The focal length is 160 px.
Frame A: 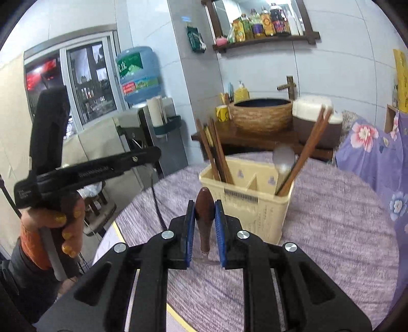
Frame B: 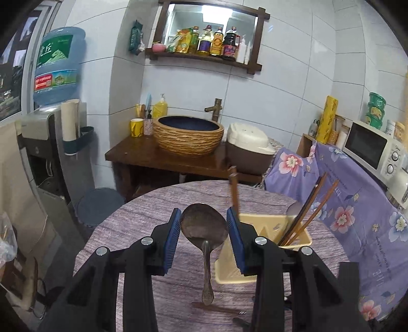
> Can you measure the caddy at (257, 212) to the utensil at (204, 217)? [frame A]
0.120 m
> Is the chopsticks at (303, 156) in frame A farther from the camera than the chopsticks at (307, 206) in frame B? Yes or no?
No
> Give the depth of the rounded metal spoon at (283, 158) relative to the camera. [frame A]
0.209 m
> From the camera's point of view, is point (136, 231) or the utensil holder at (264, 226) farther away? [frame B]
Point (136, 231)
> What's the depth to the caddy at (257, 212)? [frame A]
0.205 m
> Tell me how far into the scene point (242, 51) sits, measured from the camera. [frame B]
0.743 m
